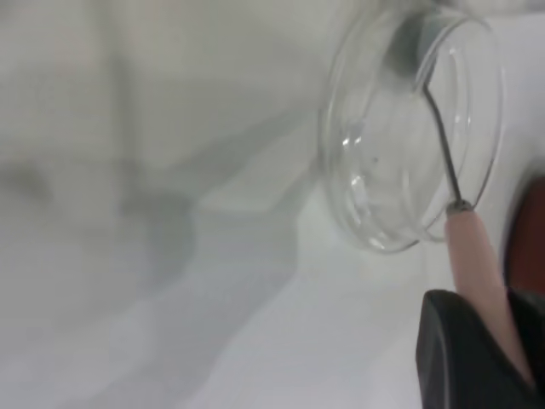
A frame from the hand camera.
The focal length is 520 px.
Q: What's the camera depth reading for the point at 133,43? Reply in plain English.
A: 4.6 in or so.
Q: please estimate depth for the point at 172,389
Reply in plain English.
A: I'd estimate 5.8 in.
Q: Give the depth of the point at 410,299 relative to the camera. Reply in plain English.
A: It's roughly 9.3 in from the lens.
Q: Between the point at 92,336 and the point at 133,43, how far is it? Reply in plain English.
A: They're about 2.7 in apart.
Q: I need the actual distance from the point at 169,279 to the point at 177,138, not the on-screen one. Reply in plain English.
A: Looks like 1.5 in.
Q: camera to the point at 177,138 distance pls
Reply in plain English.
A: Roughly 5.1 in.
